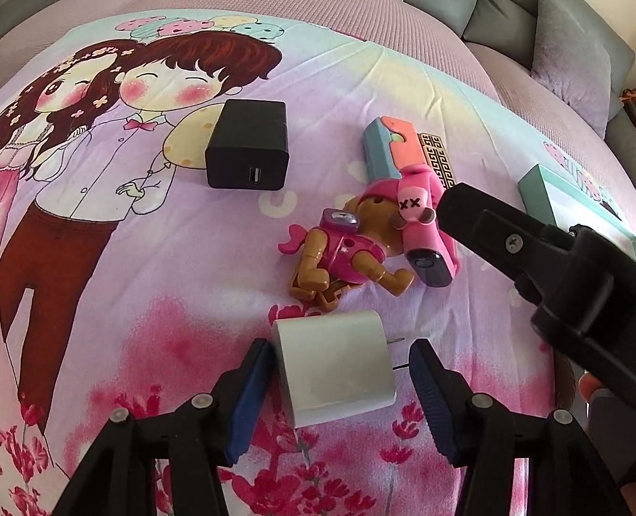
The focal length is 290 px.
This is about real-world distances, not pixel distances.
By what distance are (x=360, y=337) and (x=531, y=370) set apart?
0.441 ft

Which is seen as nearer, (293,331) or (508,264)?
(508,264)

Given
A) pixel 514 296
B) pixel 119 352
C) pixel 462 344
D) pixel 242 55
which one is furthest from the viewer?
pixel 242 55

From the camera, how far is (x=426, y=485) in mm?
101

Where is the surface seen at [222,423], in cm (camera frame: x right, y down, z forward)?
(-2.8, 4.6, 7.0)

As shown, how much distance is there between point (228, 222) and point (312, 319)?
0.227ft

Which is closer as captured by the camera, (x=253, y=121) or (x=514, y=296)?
(x=253, y=121)

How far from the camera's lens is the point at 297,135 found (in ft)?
0.59

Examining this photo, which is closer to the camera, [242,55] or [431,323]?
[431,323]

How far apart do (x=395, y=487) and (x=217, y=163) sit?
0.587 ft

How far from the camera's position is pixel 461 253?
0.567ft

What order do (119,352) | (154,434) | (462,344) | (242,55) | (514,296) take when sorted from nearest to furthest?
(154,434) < (119,352) < (462,344) < (514,296) < (242,55)

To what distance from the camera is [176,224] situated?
5.33 inches

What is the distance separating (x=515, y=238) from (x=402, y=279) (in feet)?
0.19

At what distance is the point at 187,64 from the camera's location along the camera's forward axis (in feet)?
0.62

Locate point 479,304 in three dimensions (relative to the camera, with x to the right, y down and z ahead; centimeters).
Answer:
(9.8, 2.8, 15.7)

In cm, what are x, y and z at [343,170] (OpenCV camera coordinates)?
(1.6, -5.5, 17.6)

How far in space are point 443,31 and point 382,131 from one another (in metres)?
0.60

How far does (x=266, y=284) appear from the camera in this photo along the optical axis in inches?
5.25

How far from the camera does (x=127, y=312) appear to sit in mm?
110

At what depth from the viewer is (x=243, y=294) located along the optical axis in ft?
0.42

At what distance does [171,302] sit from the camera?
0.387 feet

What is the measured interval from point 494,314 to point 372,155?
0.13 m
